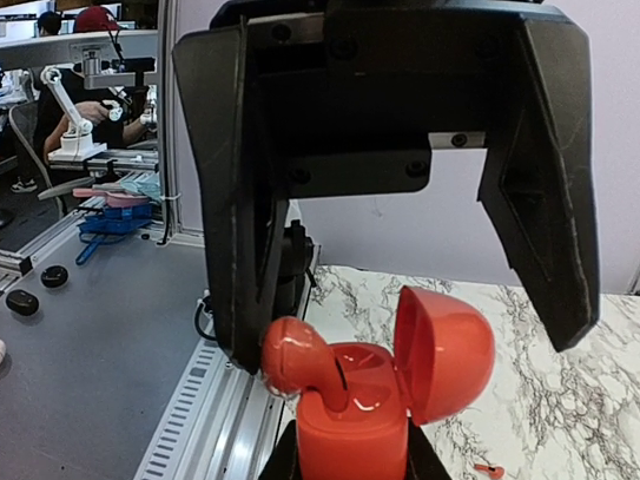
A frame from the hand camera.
Prompt: What gripper opening do I need for the earbud @ <301, 362> (millimetres)? Reply in plain English.
Response: Approximately 16 millimeters.

Prompt: Give the depth of the lid @ <444, 346> relative to the camera. (in millimetres) Reply in plain English.
Response: Somewhere near 64 millimeters.

Prompt: The earbud @ <301, 362> is how far from the camera (millimetres)? Reply in plain English.
Response: The earbud @ <301, 362> sits about 72 millimeters away.

